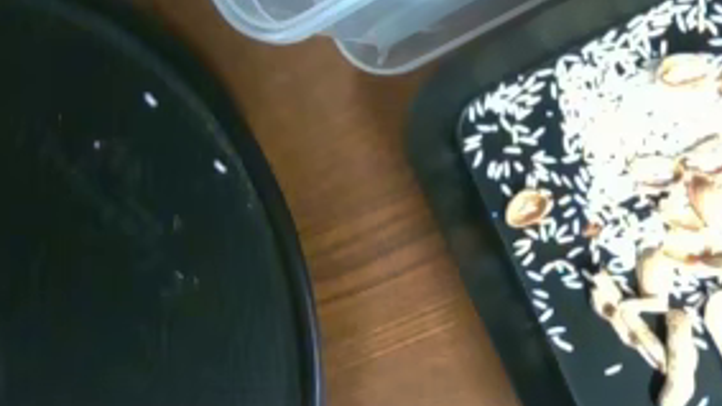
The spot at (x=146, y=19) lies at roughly 36.3 cm from the camera.
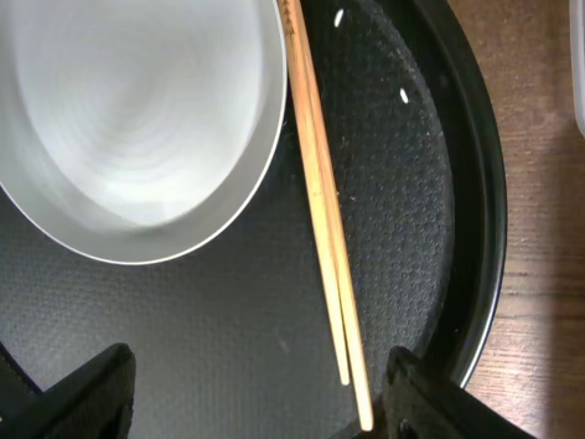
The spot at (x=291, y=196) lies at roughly 19.9 cm from the camera.
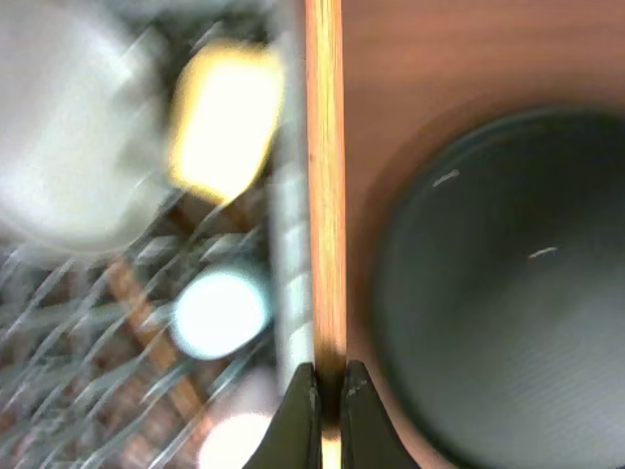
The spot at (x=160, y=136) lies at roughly 39.2 cm from the camera.
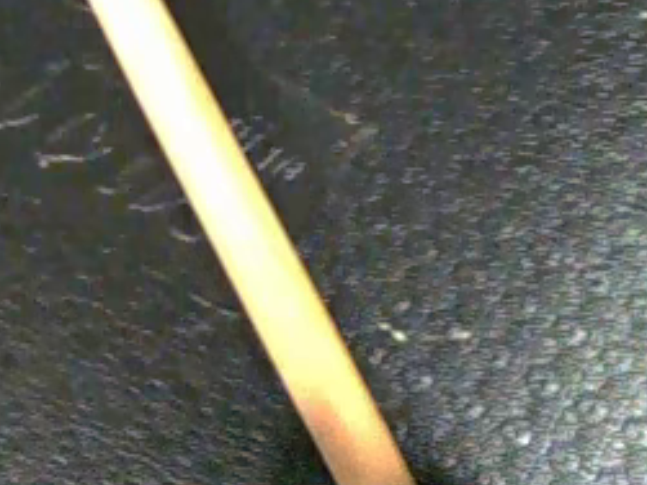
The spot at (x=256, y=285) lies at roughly 9.7 cm from the camera.
